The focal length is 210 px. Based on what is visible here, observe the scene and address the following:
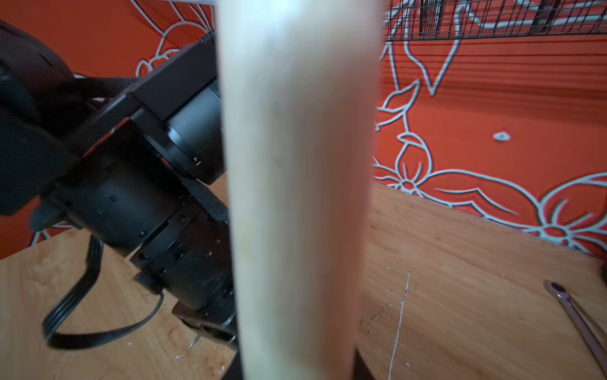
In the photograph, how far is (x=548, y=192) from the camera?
1.141ft

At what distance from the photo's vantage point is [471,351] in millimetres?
231

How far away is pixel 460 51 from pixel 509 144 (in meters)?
0.165

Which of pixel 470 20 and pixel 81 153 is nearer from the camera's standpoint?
pixel 81 153

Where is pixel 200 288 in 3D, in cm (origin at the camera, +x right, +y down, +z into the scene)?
(-6.5, 6.5, 14.3)

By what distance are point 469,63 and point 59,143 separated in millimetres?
495

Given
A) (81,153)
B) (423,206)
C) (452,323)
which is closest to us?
(81,153)

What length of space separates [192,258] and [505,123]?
0.481m

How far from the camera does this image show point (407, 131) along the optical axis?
449 mm

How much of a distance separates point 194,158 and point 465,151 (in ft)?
1.522

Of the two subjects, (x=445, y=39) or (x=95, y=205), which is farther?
(x=445, y=39)

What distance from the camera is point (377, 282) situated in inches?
11.79

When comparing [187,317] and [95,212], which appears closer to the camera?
[95,212]

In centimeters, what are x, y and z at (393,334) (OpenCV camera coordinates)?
(11.2, 16.1, 24.7)

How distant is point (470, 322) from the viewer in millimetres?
254

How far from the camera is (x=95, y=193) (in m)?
0.121

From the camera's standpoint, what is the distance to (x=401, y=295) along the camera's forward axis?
0.284 meters

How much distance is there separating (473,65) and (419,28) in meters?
0.105

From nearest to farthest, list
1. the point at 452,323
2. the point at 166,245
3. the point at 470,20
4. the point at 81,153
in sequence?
the point at 81,153 → the point at 166,245 → the point at 452,323 → the point at 470,20

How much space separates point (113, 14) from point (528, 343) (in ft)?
2.606

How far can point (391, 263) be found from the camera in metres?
0.324

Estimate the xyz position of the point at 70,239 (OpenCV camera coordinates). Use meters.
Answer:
(-0.417, 0.093, 0.391)

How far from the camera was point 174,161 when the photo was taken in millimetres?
134
